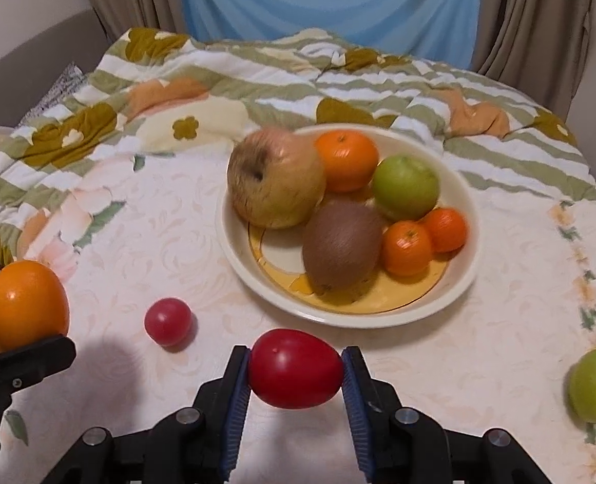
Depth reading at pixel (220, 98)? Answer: around 70.3 centimetres
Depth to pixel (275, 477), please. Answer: around 14.1 centimetres
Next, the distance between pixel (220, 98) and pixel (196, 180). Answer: around 50.6 centimetres
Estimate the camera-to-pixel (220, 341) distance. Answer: around 19.6 centimetres
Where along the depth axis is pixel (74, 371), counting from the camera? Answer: around 18.1 centimetres
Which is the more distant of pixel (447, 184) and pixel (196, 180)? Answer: pixel (196, 180)
